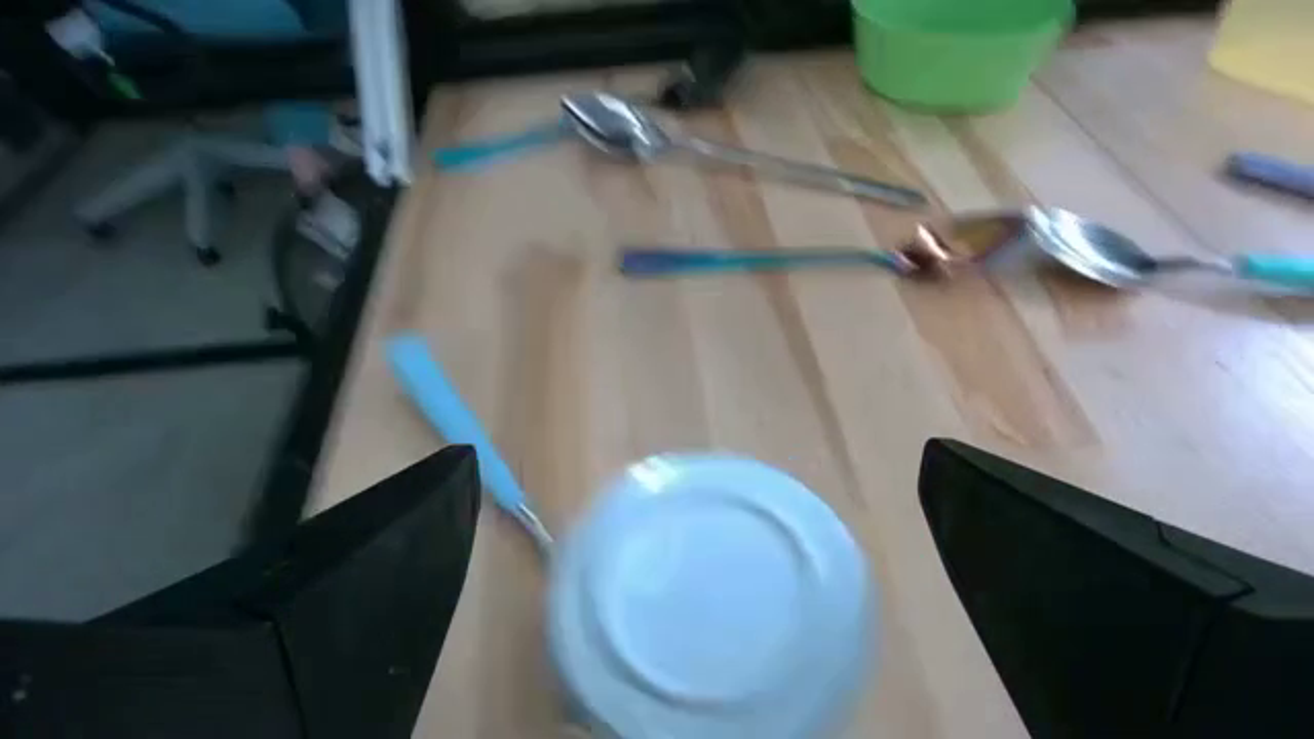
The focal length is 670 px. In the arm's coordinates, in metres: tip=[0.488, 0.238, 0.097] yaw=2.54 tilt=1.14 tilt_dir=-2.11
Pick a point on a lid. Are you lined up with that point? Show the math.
Lid: at (707, 592)
Going straight down, the gripper lands at: (718, 481)
Gap right in the image ≈ -0.002 m
Gap up in the image ≈ -0.021 m
Image right, in the arm's axes = (cos(yaw), sin(yaw)) = (cos(2.54), sin(2.54)) = (-0.824, 0.566)
Image up, in the arm's axes = (-sin(yaw), cos(yaw)) = (-0.566, -0.824)
Move = gap right * image right + gap up * image up = -0.002 * (-0.824, 0.566) + (-0.021) * (-0.566, -0.824) = (0.014, 0.016) m
New position = tip + move = (0.488, 0.238) + (0.014, 0.016) = (0.502, 0.254) m
Length of the move = sqrt(0.014^2 + 0.016^2) = 0.021 m
Lined up (within 0.02 m)? 0.021 >= 0.02, so no
